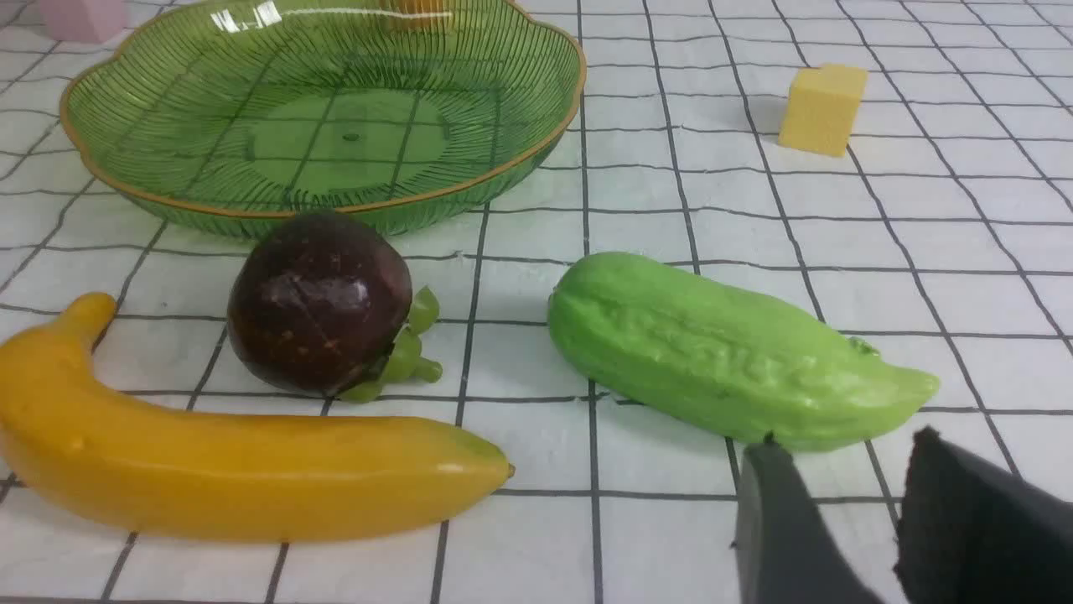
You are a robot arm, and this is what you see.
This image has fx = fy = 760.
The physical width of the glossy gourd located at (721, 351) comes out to 5 cm.
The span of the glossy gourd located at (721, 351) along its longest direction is 12 cm.
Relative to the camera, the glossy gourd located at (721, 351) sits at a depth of 24 cm.
